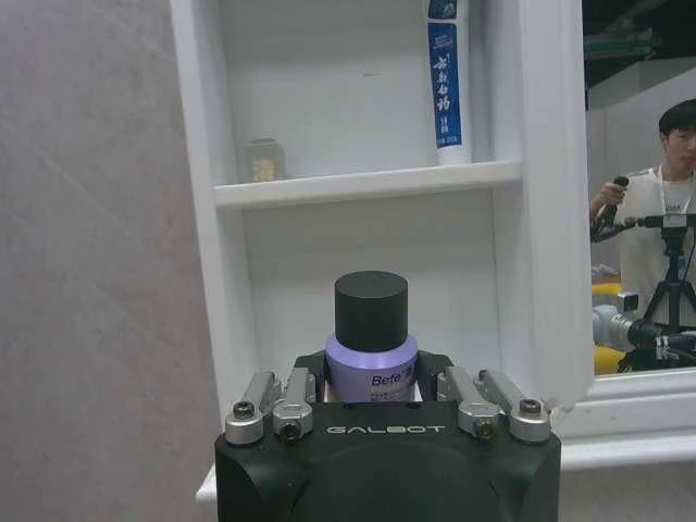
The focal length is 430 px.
Compared with the surface at (64, 448), is the blue-and-white tube seen at (445, 76) closer to the camera? Return a boolean. true
Compared with the surface at (458, 352), is the surface at (626, 157) closer to the camera? Return a boolean. true
Compared with the surface at (209, 177), is the surface at (498, 328) closer to the camera? Return a boolean. false
Tell me the distance from the viewpoint to the surface at (328, 29). 38.5 centimetres
How far does the blue-and-white tube seen at (445, 76) sit from the surface at (626, 157)? 15.9 centimetres
What depth does the camera see the surface at (324, 90) at? 39.0 centimetres
